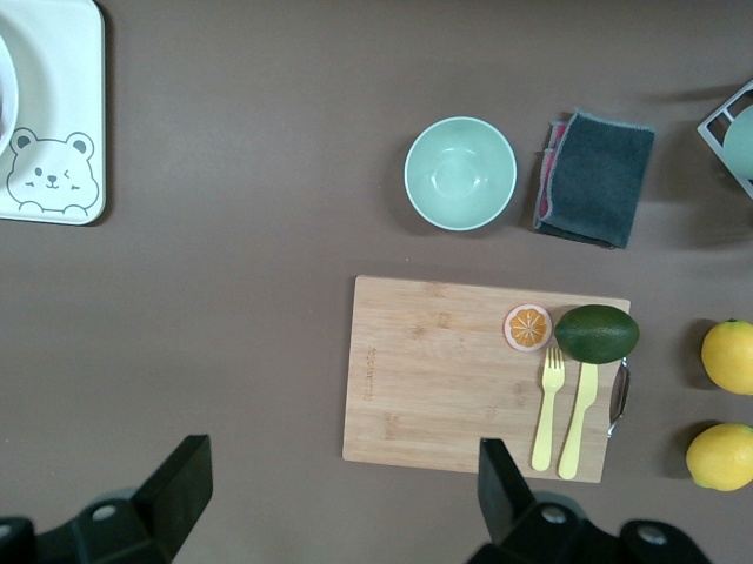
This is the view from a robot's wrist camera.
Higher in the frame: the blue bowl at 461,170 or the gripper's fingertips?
the blue bowl at 461,170

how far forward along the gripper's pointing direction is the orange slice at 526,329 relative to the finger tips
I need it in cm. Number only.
37.9

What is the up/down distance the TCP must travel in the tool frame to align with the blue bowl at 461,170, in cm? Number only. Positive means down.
-14.8

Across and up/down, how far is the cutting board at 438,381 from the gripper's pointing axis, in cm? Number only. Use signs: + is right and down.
(+8.7, +10.7)

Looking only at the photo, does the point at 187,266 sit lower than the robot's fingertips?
no

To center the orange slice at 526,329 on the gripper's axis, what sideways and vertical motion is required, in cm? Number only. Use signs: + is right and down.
(+19.1, +4.0)

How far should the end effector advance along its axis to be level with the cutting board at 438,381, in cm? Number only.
39.0

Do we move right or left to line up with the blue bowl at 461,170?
right

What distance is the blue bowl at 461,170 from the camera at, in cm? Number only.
52.7

